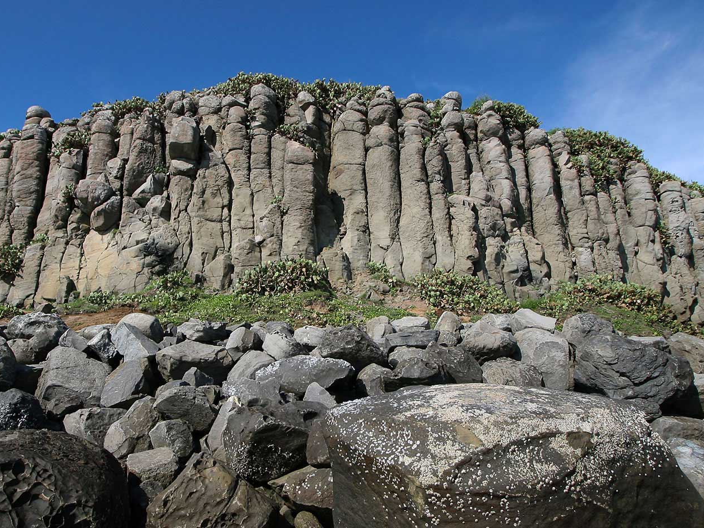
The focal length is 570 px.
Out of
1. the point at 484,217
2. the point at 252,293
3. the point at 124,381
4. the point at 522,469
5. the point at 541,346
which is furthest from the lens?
the point at 484,217

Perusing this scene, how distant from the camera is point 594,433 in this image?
4852 millimetres

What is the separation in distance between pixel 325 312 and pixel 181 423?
6920mm

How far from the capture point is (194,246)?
16.6 meters

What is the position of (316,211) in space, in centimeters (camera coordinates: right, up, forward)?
(-117, 169, 1816)

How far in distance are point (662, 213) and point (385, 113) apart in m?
11.7

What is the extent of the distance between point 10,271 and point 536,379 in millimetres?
15701

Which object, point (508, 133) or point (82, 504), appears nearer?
point (82, 504)

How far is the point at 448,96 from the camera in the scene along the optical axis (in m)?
22.0

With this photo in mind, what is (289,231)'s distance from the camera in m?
17.1

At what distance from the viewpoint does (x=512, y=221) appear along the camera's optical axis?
1992cm

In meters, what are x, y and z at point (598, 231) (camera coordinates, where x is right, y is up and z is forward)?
(8.47, 1.14, 20.64)

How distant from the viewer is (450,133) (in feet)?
67.6

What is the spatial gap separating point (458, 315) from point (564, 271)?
6483 millimetres

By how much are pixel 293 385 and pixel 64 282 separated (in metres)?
11.4

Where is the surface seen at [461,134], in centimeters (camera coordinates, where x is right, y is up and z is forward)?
(391, 470, 2104)

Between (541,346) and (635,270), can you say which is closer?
(541,346)

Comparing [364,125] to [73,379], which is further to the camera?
[364,125]

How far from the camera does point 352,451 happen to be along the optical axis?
4.86 meters

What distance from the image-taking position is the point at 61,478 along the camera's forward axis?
15.5 ft

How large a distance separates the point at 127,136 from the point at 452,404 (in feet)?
53.8

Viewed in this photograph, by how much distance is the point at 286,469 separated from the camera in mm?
6196

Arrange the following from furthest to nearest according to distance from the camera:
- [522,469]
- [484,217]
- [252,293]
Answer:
1. [484,217]
2. [252,293]
3. [522,469]
